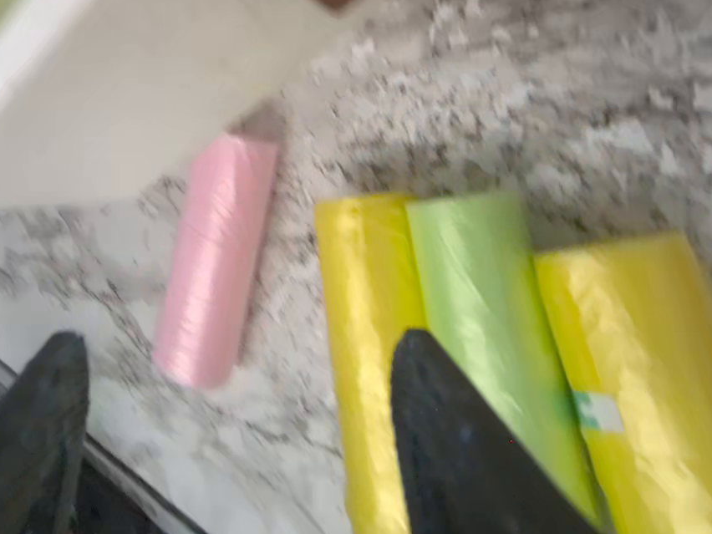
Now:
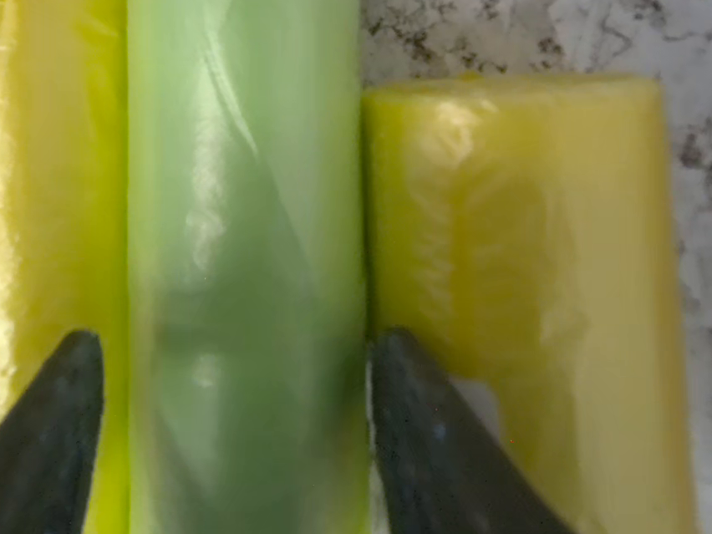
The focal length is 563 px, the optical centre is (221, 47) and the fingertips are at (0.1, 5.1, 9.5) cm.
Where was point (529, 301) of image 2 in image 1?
[620, 353]
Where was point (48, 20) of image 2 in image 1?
[377, 236]
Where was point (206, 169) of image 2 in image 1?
[453, 295]
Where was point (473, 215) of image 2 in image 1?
[585, 314]
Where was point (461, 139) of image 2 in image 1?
[571, 276]
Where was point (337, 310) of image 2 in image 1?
[535, 368]
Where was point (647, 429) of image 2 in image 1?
[708, 420]
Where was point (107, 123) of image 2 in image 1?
[409, 279]
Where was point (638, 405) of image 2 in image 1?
[698, 406]
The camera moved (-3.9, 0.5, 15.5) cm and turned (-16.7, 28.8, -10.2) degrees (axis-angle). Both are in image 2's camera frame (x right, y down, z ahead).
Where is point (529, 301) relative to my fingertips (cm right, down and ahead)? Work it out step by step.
Same point in image 1: (620, 353)
Lens distortion: small
Without the rotation = (620, 353) rotated by (16.7, -28.8, 10.2) degrees = (236, 160)
Shift in x = 236 - 529 = -293 px
Pixels from centre = 236 - 221 = 15 px
Depth = (focal length * move right - pixels from centre * move ahead) / shift = (563 * (-3.9) - 15 * 15.5) / (-293) = (-2195.7 - 232.5) / (-293) = -2428.2 / (-293) = 8.3 cm
Right of the camera: about 4.5 cm
Down from the camera: about 3.5 cm
Offset = (right, down, depth) - fingertips = (4.5, 3.5, 8.3) - (0.1, 5.1, 9.5) = (4.4, -1.6, -1.2) cm
If I closed now, would that point be between the fingertips? no
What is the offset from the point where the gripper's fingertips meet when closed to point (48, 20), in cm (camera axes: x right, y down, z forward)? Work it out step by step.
Same point in image 1: (377, 236)
Lens distortion: small, but non-square pixels can throw off triangulation
Depth by eye: about 10.2 cm
Right of the camera = (x - centre x) * depth / focal length = (48 - 221) * 10.2 / 563 = -3.1 cm
Down from the camera = (y - centre y) * depth / focal length = (20 - 47) * 10.2 / 563 = -0.5 cm
Offset = (right, down, depth) - fingertips = (-3.1, -0.5, 10.2) - (0.1, 5.1, 9.5) = (-3.2, -5.6, 0.7) cm
If I closed now, would that point be between the fingertips? no
